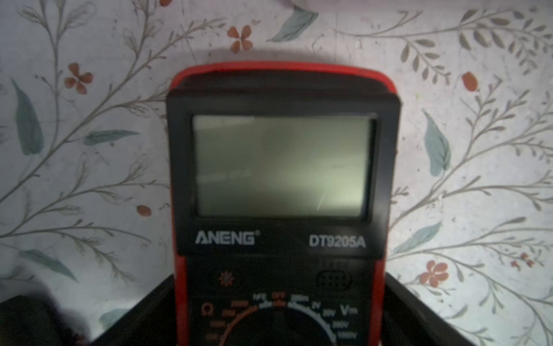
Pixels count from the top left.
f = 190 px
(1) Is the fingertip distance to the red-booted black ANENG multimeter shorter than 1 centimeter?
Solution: No.
